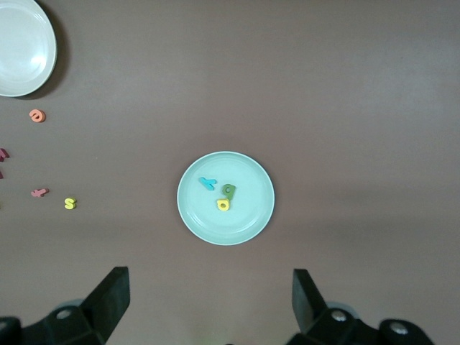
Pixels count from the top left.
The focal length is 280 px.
Ignoring sideways offset, the green plate at column 244, row 215 is ahead of the fingertips along the tool axis by forty-two centimetres.
To center on the green plate at column 244, row 215, the arm must translate right.
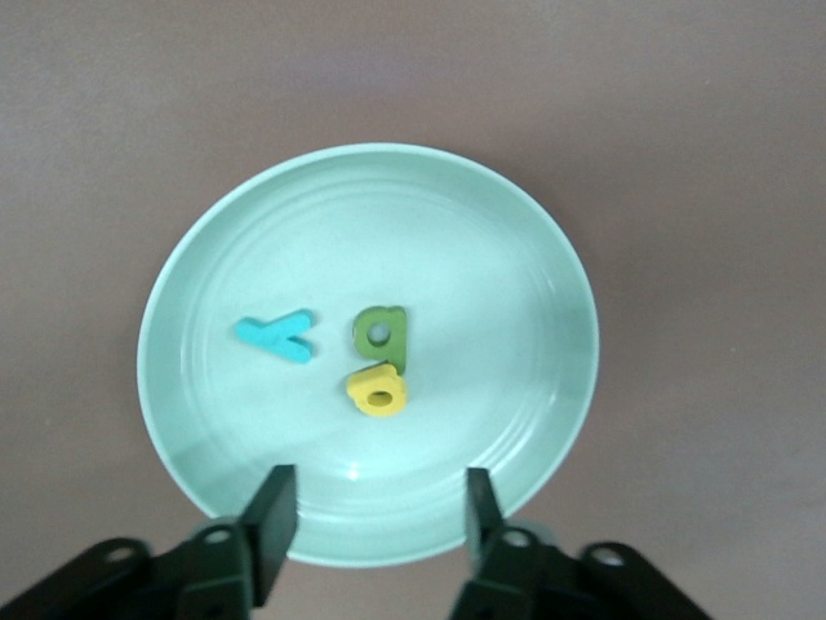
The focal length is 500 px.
Ignoring sideways offset, the green plate at column 491, row 258 is ahead of the fingertips along the tool axis by seven centimetres.
To center on the green plate at column 491, row 258, the arm must translate right.
